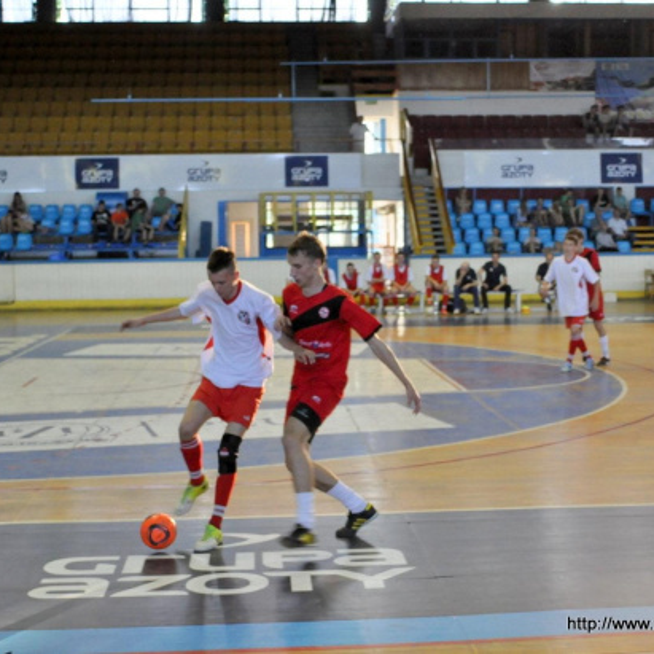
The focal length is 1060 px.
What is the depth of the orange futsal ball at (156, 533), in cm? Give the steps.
Edges: (139, 531), (177, 531)
Actual size ≈ 21.3 cm
Apparent size = 177 − 139 = 38 px
Distance = focal length × actual size ÷ apparent size = 1060 × 21.3 ÷ 38 = 594.2 cm
